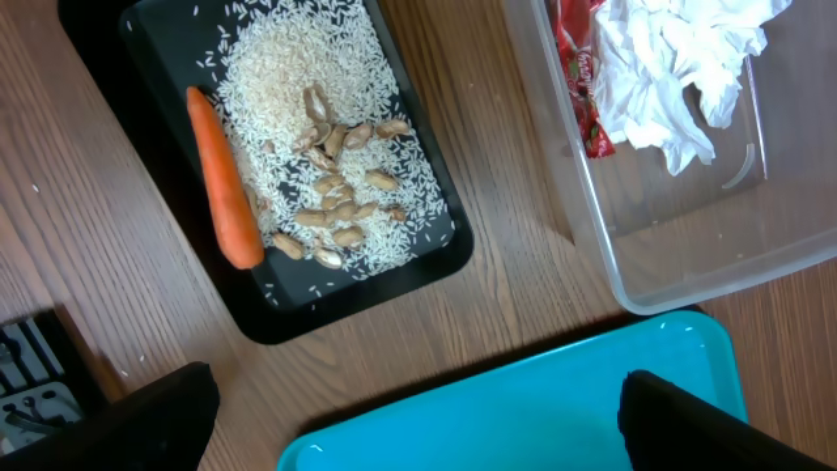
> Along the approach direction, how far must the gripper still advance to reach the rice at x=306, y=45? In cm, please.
25.5 centimeters
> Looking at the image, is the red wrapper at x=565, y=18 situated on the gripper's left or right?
right
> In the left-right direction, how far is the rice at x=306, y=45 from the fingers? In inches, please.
left: 3.1 inches
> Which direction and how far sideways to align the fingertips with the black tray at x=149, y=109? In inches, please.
left: 7.7 inches
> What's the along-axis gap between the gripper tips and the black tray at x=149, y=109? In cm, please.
24.1 centimeters
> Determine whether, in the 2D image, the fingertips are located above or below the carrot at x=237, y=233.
below
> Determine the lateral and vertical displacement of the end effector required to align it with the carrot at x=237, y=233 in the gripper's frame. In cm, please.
left: 13.4 centimeters / down: 6.2 centimeters
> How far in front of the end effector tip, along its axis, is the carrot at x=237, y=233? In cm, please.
20.8 centimeters
